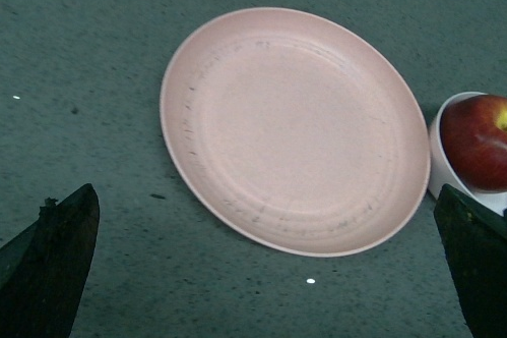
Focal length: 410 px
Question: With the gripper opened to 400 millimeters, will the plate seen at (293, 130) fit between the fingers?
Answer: yes

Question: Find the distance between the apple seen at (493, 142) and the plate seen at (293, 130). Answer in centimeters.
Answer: 15 centimeters

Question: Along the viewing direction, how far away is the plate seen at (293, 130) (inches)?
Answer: 14 inches

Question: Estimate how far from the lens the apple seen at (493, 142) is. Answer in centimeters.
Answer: 31 centimeters

